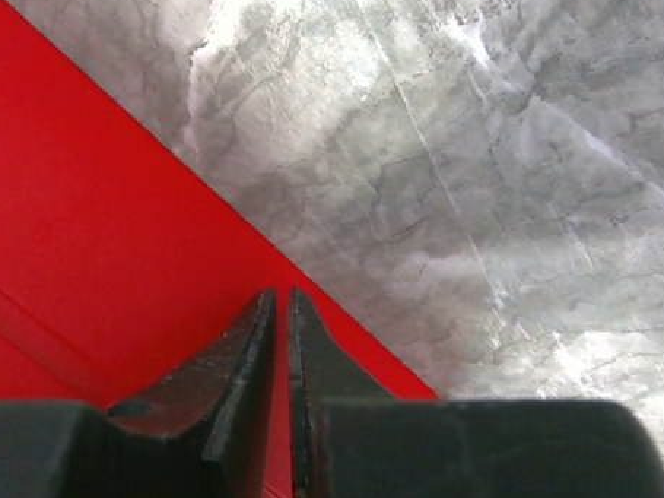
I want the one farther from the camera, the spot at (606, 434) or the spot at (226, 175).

The spot at (226, 175).

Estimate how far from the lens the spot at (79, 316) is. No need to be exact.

5 in.

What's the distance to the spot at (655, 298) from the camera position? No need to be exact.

5 in.

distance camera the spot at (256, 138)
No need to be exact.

5 in.

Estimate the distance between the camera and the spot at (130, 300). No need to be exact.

5 in.

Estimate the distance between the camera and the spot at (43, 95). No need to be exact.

5 in.

